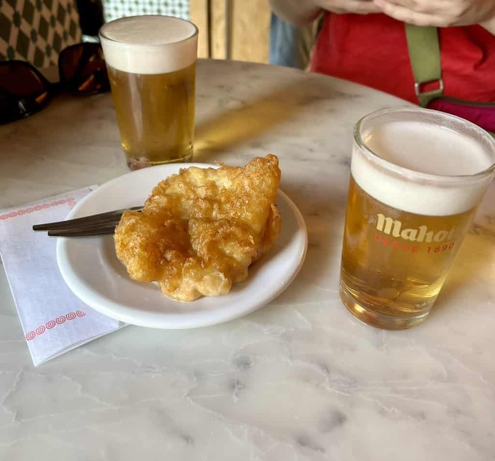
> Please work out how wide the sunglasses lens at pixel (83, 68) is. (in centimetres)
About 5.0 centimetres.
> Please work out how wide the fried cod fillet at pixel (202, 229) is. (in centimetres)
About 7.2 centimetres.
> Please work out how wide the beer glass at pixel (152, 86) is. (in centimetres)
About 5.9 centimetres.
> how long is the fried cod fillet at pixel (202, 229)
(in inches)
I'd say 4.1 inches.
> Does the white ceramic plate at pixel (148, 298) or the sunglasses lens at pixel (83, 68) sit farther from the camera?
The sunglasses lens, I'd say.
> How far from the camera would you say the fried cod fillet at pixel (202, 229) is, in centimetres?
That's 41.2 centimetres.
